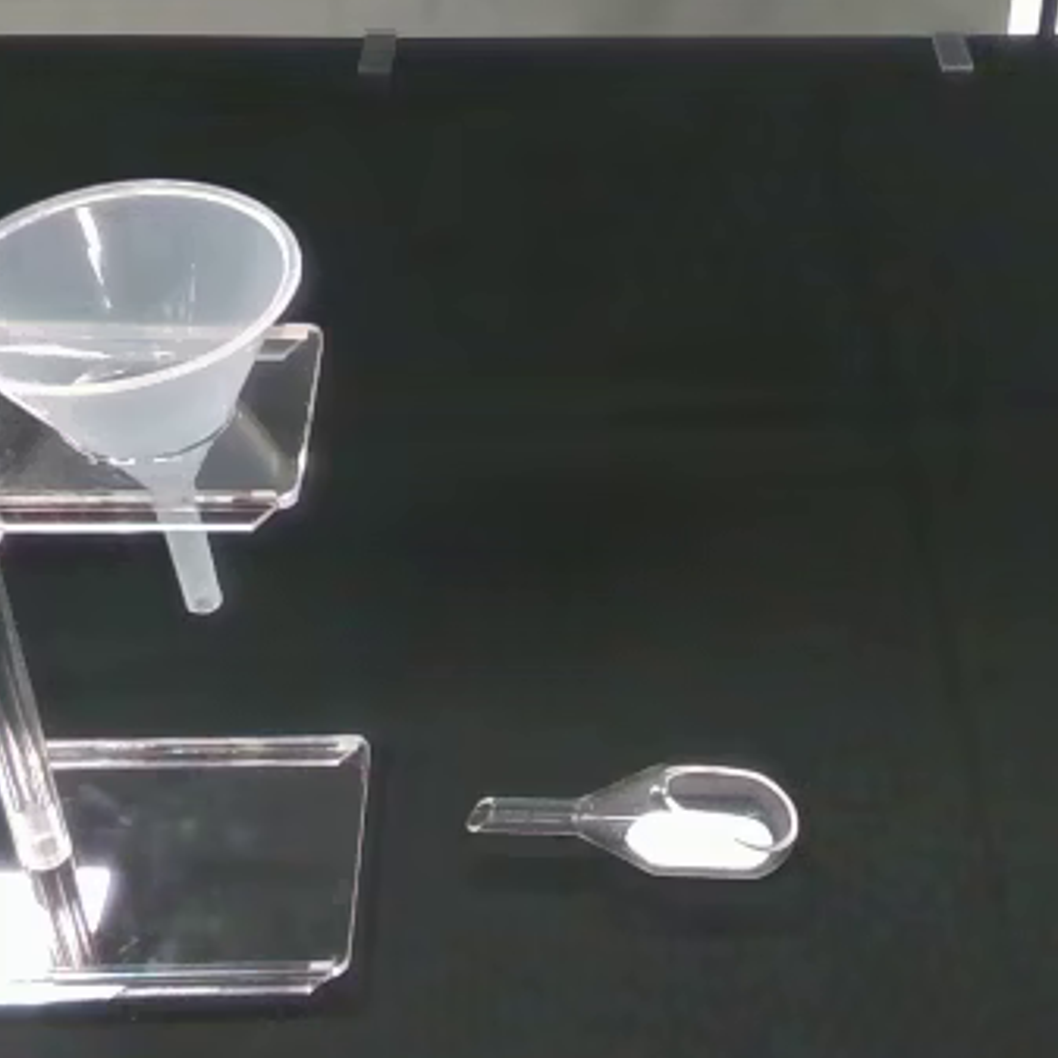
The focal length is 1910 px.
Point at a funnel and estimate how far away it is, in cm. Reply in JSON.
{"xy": [117, 315], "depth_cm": 50.1}
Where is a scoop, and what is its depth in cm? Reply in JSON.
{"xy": [657, 820], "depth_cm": 61.8}
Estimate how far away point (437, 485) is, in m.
0.757
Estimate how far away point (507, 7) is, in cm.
142.1
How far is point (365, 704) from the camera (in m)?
0.667
